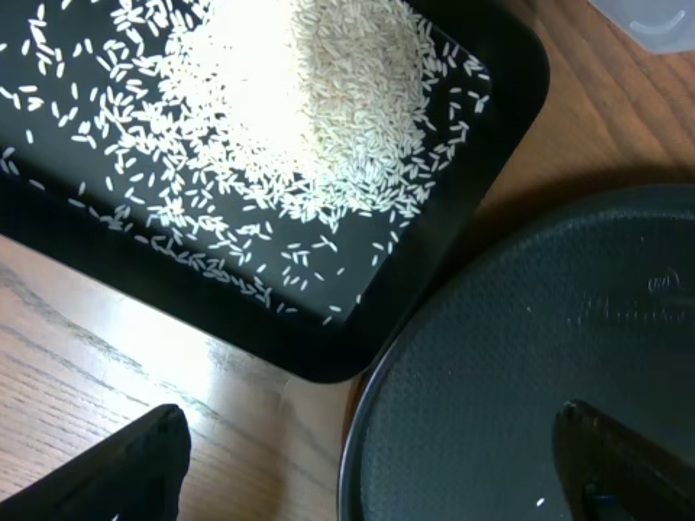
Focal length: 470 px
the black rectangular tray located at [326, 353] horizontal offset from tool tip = 2.4 cm left.
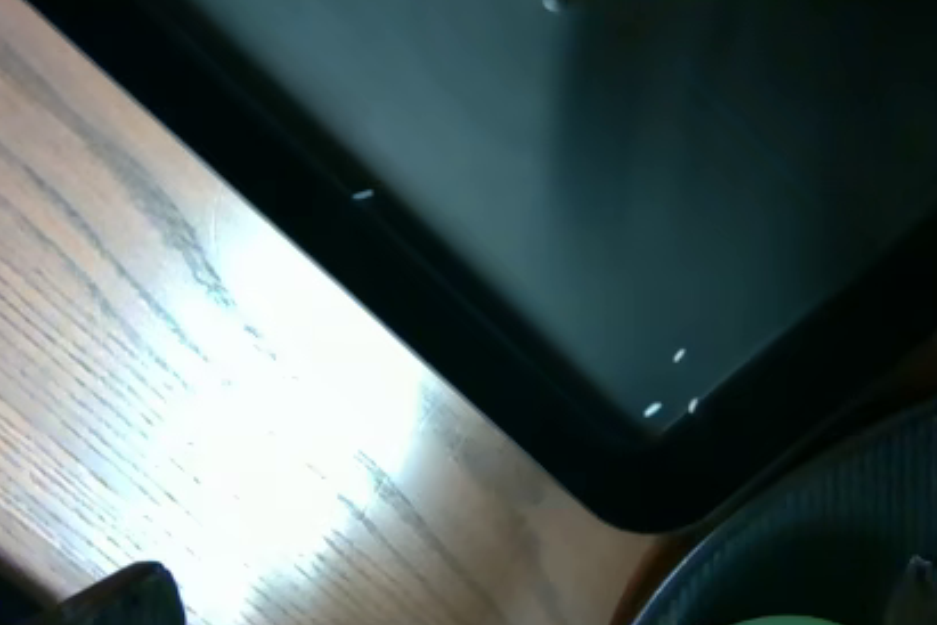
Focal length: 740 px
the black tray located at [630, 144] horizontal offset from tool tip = 2.9 cm right.
